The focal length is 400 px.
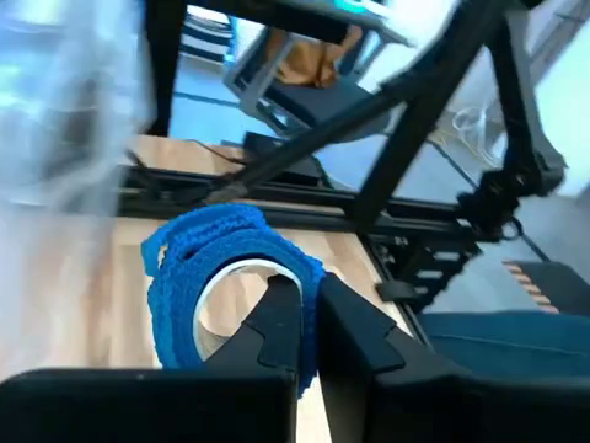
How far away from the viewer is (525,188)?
595mm

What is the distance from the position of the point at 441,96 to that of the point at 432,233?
229 mm

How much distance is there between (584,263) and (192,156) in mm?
2539

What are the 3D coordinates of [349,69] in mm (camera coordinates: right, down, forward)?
(228, -651, 1737)

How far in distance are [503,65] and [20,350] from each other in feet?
2.212

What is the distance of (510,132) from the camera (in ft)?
1.965

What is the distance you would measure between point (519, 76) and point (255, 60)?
38.23 inches

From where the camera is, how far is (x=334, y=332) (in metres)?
0.078

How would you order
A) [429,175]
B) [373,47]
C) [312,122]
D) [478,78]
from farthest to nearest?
[478,78], [429,175], [373,47], [312,122]

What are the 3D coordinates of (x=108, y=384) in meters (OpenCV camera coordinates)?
(-0.017, 0.015, 0.034)

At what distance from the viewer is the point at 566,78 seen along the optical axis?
2.701m

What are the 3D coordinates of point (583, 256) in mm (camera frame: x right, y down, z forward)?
(1647, 203, 2426)

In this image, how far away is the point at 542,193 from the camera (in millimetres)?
596

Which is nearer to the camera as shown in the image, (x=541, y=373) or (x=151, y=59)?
(x=541, y=373)

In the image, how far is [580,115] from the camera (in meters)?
2.680

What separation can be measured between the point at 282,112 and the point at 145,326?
1.147 m

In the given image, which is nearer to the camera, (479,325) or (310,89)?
(479,325)

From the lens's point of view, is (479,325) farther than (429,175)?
No

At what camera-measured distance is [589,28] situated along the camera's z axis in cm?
258.7

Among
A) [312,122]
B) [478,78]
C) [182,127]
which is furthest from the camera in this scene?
[478,78]

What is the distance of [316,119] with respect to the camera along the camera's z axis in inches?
50.82

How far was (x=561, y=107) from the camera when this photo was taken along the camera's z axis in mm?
2744

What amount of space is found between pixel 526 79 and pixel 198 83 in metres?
2.233
